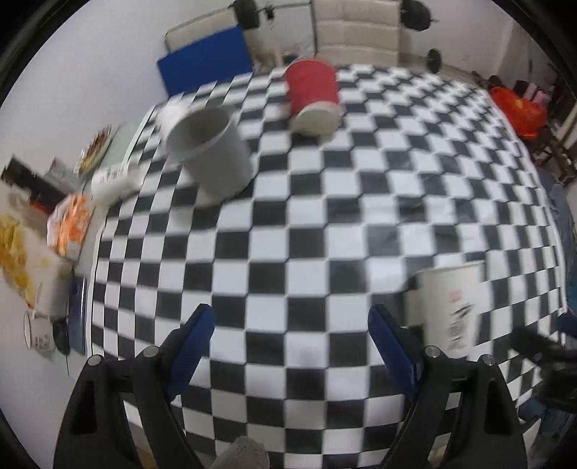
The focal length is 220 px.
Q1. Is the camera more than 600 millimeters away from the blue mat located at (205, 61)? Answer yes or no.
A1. yes

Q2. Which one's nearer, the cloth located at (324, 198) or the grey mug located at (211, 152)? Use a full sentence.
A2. Looking at the cloth located at (324, 198) and the grey mug located at (211, 152), the camera sits closer to the grey mug.

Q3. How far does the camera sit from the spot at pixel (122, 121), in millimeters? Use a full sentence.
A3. The camera sees the spot at pixel (122, 121) at a depth of 539 millimeters.

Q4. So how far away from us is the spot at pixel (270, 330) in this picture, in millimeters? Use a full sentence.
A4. The distance between the lens and the spot at pixel (270, 330) is 247 millimeters.

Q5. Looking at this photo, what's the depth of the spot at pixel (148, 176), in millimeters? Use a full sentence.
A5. Measured from the camera, the spot at pixel (148, 176) is 358 millimeters away.

